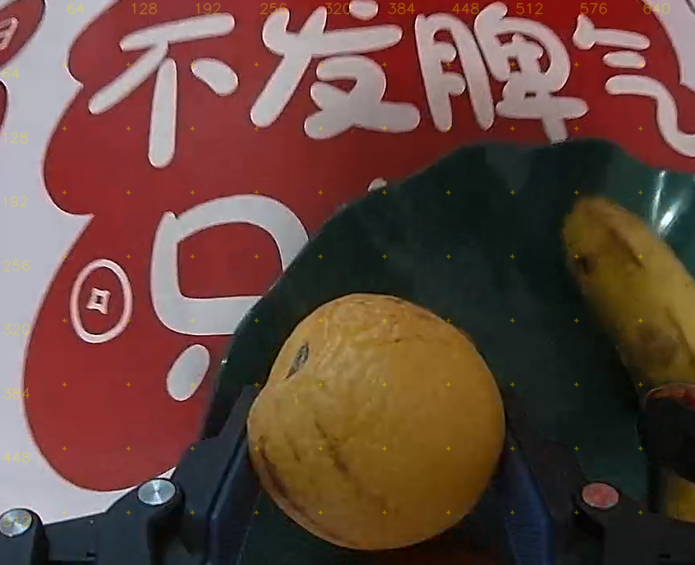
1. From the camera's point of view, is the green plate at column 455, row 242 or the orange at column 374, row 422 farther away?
The green plate
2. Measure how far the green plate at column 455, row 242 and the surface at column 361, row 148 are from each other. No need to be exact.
Approx. 6 centimetres
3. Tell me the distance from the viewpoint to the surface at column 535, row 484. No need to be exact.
Approx. 8 centimetres
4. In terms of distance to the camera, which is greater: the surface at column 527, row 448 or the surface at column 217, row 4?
The surface at column 217, row 4
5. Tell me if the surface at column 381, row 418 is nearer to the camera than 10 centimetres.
Yes
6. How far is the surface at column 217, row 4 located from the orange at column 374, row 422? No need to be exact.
Approx. 21 centimetres
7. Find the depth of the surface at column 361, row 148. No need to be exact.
Approx. 18 centimetres
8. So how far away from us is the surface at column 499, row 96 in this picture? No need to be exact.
Approx. 19 centimetres
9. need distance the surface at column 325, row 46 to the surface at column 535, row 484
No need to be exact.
Approx. 18 centimetres
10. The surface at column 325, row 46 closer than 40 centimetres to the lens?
Yes
